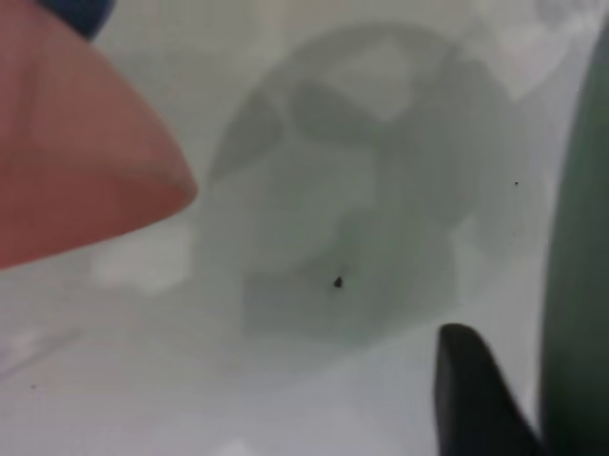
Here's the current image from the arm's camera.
Seen from the camera, the spot at pixel 288,111 lies at a depth of 241 millimetres.
Seen from the camera, the spot at pixel 410,357 lies at a depth of 271 millimetres.
Seen from the camera, the spot at pixel 93,383 lies at a depth of 205 millimetres.
Seen from the camera, the spot at pixel 358,407 lies at a depth of 257 millimetres.
Seen from the camera, the spot at pixel 269,266 lies at a depth of 236 millimetres.
Seen from the camera, the spot at pixel 482,25 lies at a depth of 292 millimetres.
